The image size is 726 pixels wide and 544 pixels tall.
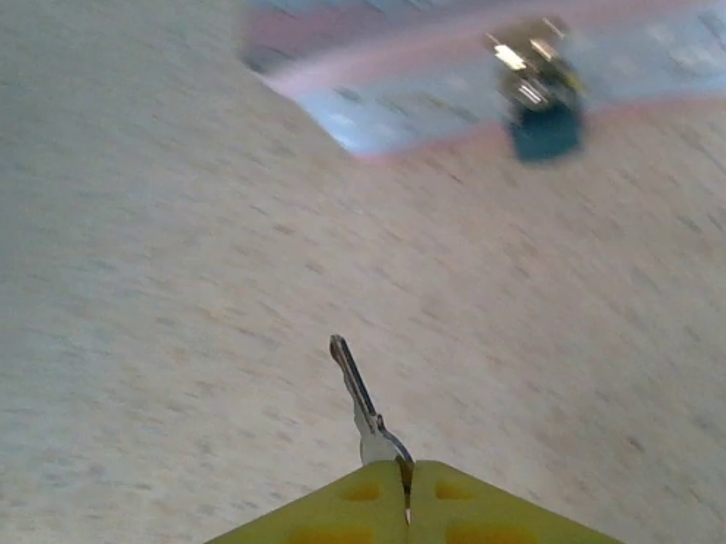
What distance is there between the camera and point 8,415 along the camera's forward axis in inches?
11.52

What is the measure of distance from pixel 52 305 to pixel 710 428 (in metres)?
0.296

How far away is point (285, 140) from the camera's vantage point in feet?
0.868

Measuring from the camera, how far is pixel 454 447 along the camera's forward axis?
0.204 m

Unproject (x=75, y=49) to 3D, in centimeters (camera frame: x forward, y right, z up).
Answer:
(33.9, -16.4, 12.7)

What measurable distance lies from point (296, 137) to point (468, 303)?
11.2 centimetres

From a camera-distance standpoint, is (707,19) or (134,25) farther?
(134,25)

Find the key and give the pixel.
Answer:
[359,394]

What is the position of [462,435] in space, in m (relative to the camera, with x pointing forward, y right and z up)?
(0.203, 0.036, -0.059)

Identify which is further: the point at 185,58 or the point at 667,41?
the point at 185,58

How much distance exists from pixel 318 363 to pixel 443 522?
0.165 metres

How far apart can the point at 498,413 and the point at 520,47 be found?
12.1cm

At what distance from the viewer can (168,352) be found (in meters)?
0.263

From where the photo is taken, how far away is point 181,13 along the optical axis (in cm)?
31.1

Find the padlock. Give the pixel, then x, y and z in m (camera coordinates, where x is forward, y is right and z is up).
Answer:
[537, 105], at (0.185, 0.057, 0.055)

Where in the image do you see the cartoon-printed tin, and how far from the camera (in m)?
(369, 83), 0.183 m

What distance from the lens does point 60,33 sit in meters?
0.348

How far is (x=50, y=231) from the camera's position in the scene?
0.312 m

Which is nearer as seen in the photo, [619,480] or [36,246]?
[619,480]

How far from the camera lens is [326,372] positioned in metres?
0.230
